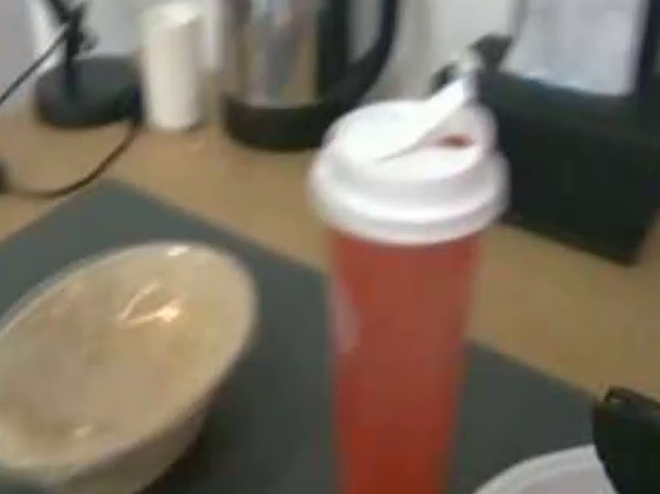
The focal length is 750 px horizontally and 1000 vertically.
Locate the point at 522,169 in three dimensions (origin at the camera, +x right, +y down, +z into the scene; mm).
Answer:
(175, -52, 728)

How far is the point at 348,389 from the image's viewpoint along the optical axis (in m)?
0.400

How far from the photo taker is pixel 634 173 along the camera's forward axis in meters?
0.679

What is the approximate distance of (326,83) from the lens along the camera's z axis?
0.876 m

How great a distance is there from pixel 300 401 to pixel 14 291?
300mm

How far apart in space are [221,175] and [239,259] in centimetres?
15.0

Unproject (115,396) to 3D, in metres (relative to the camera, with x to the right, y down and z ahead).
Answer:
(-0.156, 0.082, 0.521)

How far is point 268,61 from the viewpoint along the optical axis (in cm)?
85.2

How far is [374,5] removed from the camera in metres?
0.903

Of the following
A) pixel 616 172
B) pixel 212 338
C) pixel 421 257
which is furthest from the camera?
pixel 616 172

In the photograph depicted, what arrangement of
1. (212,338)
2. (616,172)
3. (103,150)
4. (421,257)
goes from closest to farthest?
1. (421,257)
2. (212,338)
3. (616,172)
4. (103,150)

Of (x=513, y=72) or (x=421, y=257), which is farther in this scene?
(x=513, y=72)

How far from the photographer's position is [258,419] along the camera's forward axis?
546 mm

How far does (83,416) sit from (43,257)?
0.876 feet

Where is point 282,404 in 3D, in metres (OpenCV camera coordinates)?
(-0.037, 0.091, 0.561)

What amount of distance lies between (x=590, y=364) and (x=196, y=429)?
0.306 meters

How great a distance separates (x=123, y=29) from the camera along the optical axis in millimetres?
1210

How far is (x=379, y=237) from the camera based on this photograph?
0.351m

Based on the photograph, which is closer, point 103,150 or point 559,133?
point 559,133

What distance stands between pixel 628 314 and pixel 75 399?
444 millimetres

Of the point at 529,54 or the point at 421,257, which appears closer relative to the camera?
the point at 421,257

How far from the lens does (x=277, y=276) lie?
686 mm

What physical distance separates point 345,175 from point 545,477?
146 mm
